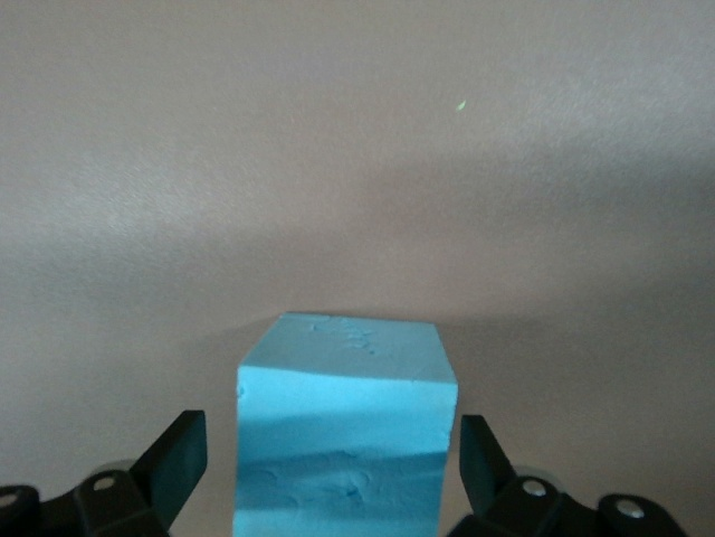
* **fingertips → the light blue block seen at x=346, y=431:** 46 mm
